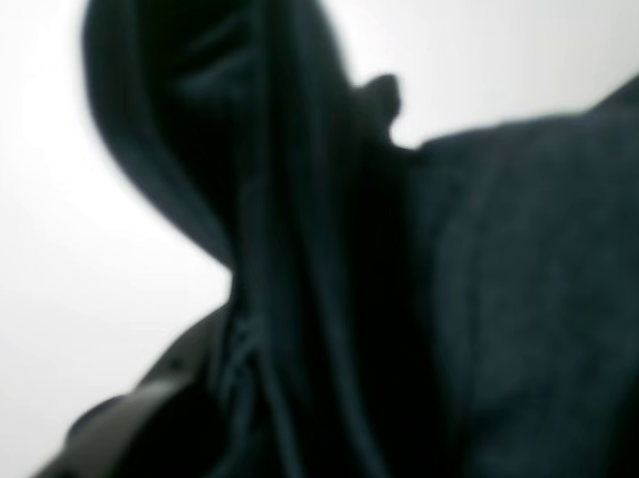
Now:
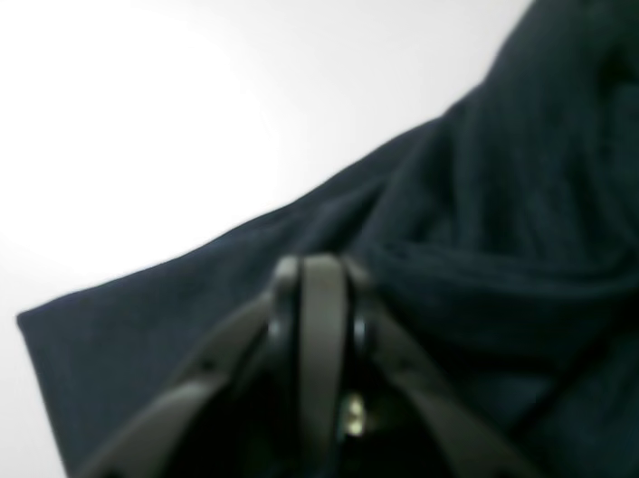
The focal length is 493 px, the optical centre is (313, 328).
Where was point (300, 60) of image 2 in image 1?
out of view
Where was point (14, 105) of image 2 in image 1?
out of view
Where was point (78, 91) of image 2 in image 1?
out of view
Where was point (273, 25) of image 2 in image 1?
out of view
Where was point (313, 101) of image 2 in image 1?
out of view
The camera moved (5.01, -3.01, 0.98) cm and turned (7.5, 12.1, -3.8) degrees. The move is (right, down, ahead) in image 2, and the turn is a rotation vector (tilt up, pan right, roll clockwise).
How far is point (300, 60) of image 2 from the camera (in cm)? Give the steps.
Match in image 1: out of view, so can't triangulate
Estimated depth: about 15.7 cm
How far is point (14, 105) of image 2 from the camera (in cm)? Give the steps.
Match in image 1: out of view, so can't triangulate
Estimated depth: about 16.3 cm
